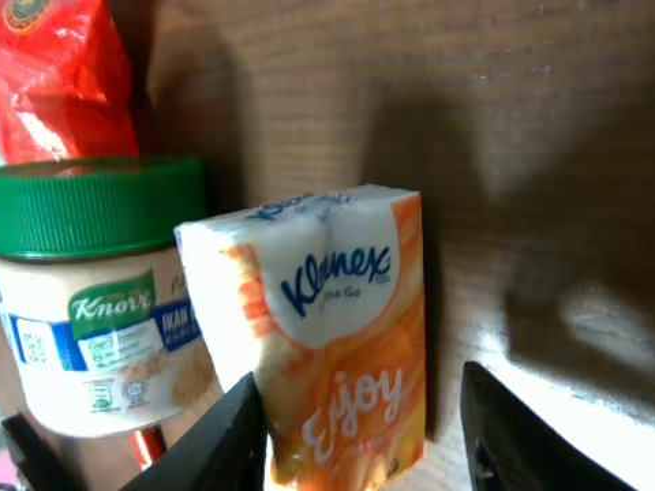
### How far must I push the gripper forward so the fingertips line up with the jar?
Roughly 3.2 cm.

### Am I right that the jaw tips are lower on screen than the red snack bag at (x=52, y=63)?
Yes.

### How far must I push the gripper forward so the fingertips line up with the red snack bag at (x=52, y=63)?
Roughly 8.9 cm.

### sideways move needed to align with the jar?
Left by 7.2 cm.

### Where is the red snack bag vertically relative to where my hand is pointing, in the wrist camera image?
Up by 6.5 cm.

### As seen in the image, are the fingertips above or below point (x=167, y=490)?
Above.

